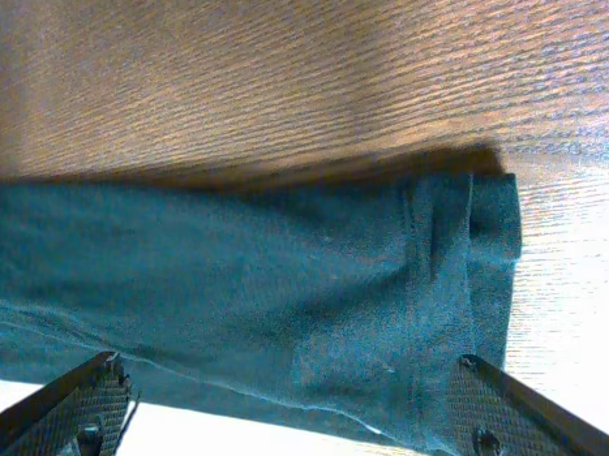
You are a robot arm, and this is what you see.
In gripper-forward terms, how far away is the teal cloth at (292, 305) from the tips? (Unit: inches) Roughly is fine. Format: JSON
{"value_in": 3}
